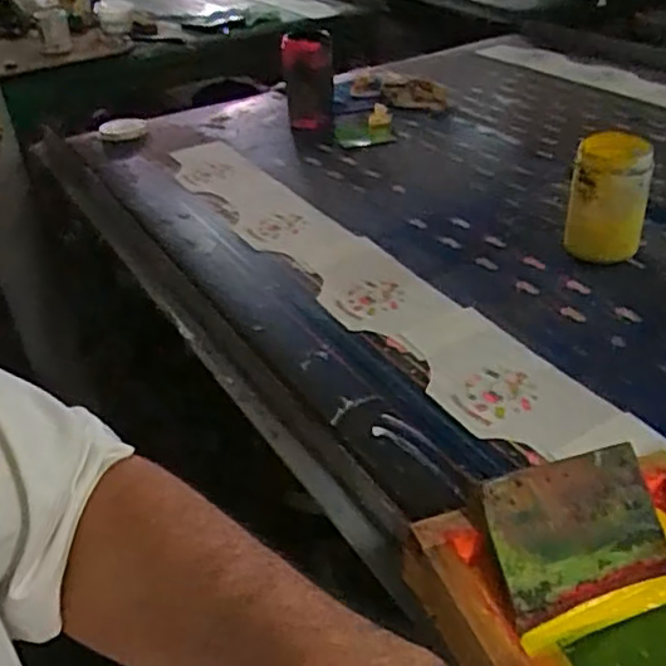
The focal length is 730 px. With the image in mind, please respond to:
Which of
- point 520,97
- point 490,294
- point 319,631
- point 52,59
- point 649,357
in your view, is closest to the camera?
point 319,631

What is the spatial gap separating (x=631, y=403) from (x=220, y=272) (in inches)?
22.44

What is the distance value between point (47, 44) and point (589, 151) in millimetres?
2063

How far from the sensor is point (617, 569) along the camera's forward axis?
545mm

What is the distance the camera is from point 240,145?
57.21 inches

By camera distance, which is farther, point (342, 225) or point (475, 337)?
point (342, 225)

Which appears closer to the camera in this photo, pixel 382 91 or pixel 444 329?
pixel 444 329

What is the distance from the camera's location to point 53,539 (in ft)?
1.12

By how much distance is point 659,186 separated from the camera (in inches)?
45.18

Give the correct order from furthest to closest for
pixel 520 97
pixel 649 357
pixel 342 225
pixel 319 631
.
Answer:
pixel 520 97 > pixel 342 225 > pixel 649 357 > pixel 319 631

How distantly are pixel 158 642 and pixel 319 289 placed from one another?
0.67 meters

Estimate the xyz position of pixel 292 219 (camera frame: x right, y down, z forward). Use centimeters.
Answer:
(-6.3, -17.7, 113.6)

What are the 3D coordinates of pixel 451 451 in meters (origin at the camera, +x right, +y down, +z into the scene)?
(0.115, 0.114, 0.706)

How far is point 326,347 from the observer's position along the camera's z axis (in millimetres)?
867

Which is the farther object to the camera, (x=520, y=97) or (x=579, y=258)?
(x=520, y=97)

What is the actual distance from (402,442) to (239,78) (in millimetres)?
1872

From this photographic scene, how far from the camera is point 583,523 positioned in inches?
21.56

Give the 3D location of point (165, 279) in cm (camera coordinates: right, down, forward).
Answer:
(-23.3, -7.4, 101.9)

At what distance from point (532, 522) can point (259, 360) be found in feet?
1.32

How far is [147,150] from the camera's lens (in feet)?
4.93

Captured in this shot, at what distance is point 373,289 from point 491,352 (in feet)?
0.64

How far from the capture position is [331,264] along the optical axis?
101.0 centimetres

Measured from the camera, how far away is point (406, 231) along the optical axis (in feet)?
3.52
